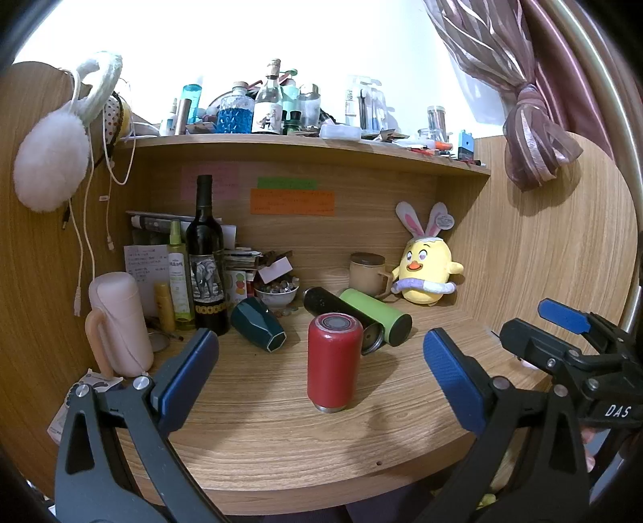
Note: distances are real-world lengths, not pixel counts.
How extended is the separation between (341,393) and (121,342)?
30.8 centimetres

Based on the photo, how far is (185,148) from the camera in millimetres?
349

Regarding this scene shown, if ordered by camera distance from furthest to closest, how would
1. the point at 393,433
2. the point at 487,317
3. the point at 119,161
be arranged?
the point at 487,317, the point at 119,161, the point at 393,433

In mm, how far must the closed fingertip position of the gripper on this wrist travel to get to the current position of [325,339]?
120

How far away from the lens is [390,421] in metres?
0.259

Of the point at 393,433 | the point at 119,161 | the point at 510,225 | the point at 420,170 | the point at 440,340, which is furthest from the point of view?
the point at 420,170

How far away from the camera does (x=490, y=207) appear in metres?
0.472

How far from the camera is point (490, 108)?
44.9cm

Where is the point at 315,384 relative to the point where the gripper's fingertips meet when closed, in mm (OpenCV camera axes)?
(-7, 108, 130)

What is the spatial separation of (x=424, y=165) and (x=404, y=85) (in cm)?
34.6

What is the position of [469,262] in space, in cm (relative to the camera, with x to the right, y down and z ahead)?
(37.8, 0.5, 55.4)

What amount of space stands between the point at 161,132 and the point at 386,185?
22.01 inches

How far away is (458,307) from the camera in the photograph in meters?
0.589

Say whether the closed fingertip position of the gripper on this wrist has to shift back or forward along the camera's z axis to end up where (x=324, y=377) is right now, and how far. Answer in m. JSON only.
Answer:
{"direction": "forward", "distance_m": 0.121}

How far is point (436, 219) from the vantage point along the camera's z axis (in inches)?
24.88

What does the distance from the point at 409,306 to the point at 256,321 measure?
395mm

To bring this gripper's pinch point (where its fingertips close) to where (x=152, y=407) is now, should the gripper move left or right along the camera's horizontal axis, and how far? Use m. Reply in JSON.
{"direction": "left", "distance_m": 0.055}

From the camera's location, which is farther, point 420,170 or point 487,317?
point 420,170

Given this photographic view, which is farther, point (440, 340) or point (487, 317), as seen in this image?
point (487, 317)

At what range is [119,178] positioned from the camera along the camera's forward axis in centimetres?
32.3

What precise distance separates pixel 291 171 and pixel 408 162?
0.276m

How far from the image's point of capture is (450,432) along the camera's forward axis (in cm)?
22.5

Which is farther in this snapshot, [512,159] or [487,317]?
[487,317]

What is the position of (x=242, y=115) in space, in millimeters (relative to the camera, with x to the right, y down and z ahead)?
(-134, -245, 351)

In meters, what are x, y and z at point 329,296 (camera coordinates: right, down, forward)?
(0.017, 0.074, 0.505)

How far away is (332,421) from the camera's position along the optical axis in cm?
26.2

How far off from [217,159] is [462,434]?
67.6 cm
